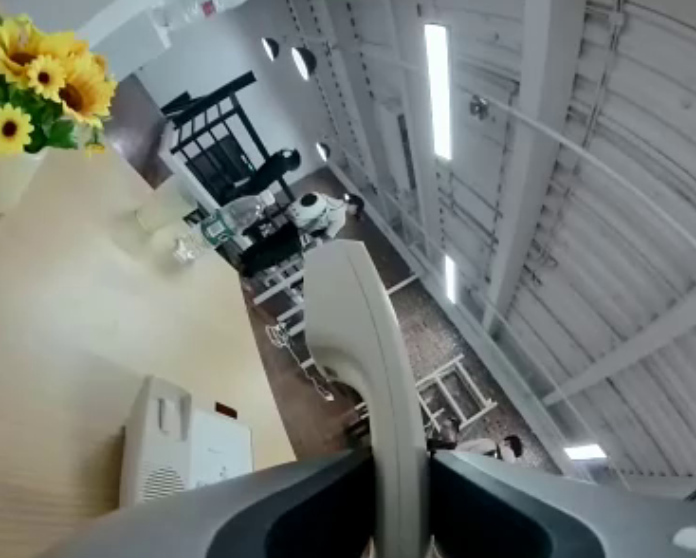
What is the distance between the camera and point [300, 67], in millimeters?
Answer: 4075 mm
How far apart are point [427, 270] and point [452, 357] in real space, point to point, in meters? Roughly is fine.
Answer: 1.72 m
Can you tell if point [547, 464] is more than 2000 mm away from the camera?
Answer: yes
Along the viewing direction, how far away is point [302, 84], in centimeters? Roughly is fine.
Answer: 499 cm
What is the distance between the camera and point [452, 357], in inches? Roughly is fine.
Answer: 181 in
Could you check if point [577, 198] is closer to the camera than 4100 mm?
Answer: yes
